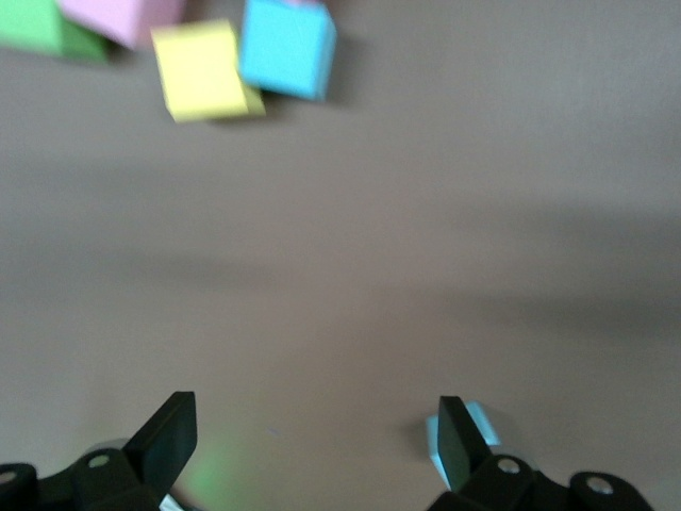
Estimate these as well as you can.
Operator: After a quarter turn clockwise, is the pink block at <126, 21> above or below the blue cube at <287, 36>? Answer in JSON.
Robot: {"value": "above"}
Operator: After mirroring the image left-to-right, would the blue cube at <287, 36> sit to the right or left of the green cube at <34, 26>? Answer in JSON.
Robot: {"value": "left"}
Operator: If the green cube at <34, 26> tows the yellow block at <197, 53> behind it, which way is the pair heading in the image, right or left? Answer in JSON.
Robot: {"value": "left"}
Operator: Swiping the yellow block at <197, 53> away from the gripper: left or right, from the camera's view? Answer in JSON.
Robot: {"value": "left"}
